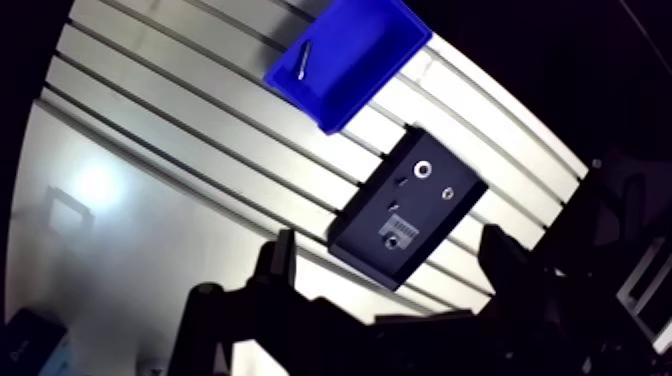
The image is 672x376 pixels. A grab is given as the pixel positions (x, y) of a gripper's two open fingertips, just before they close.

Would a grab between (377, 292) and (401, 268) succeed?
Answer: No

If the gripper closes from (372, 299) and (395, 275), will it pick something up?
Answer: No

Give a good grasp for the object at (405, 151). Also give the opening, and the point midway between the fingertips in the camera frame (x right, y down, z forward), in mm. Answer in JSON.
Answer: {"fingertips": [[359, 280], [382, 254]], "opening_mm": 54, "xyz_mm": [72, 111, 551]}

